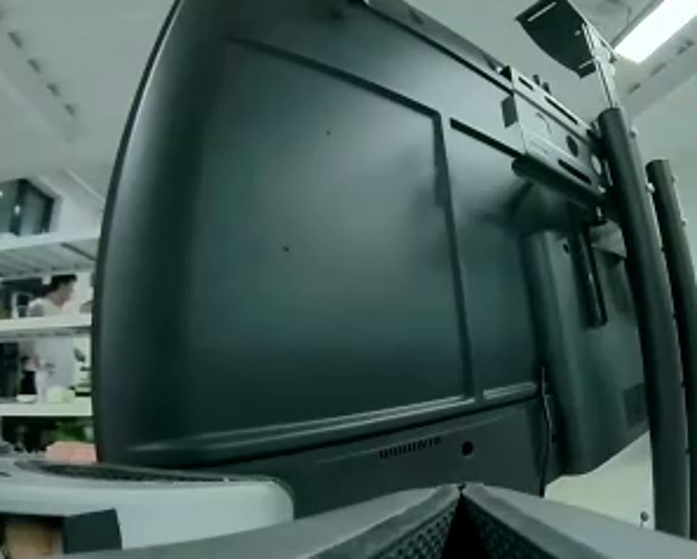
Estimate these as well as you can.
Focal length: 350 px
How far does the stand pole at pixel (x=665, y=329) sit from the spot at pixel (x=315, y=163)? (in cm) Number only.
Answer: 44
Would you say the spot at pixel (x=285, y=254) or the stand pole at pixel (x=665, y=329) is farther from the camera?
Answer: stand pole at pixel (x=665, y=329)
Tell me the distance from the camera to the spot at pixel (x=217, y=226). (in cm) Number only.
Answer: 26
